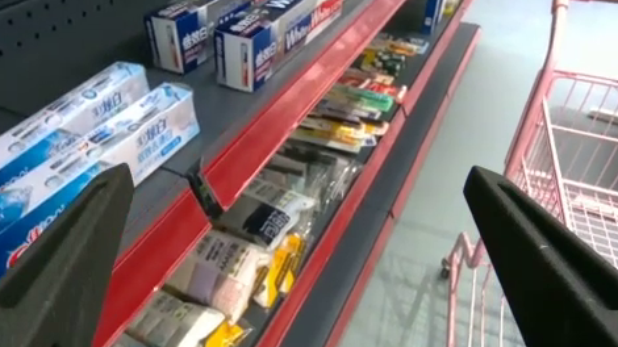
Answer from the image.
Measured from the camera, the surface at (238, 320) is 27 in away.
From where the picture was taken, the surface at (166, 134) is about 13 in away.
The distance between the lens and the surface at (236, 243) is 28 in.
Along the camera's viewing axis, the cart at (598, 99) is 93 in out.
